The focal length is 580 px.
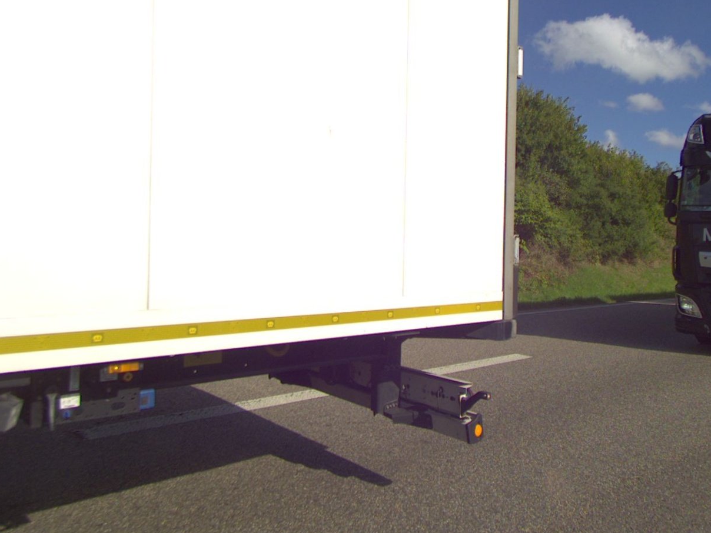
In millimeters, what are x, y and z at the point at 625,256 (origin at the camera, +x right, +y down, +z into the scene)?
(14895, -550, 31947)

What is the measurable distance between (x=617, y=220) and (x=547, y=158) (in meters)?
5.05

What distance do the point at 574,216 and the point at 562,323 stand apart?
65.4 ft

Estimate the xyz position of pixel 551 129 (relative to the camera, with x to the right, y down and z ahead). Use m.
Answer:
(10.63, -7.15, 31.31)

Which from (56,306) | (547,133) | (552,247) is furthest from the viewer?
(547,133)

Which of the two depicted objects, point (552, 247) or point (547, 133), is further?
point (547, 133)

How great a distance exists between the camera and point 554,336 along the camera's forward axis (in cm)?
1025

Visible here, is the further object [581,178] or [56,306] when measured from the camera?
[581,178]

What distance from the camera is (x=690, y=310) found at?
911cm

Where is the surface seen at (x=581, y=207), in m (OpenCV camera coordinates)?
(12.08, -3.07, 30.89)

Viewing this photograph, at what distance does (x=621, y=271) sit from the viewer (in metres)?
29.4

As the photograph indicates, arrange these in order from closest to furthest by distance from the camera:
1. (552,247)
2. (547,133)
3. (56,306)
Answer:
(56,306) → (552,247) → (547,133)

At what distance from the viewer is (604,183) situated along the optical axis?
3415 cm

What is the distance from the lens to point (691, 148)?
9.09 metres

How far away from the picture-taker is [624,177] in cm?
3684

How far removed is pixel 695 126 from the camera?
9224mm

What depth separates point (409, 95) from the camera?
109 inches

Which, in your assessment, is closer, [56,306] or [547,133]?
[56,306]

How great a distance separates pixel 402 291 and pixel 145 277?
4.00 ft

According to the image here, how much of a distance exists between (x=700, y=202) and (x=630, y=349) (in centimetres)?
301

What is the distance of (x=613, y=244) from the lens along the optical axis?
29.1 meters

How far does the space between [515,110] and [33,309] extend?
2557 mm

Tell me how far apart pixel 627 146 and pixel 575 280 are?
24114 millimetres
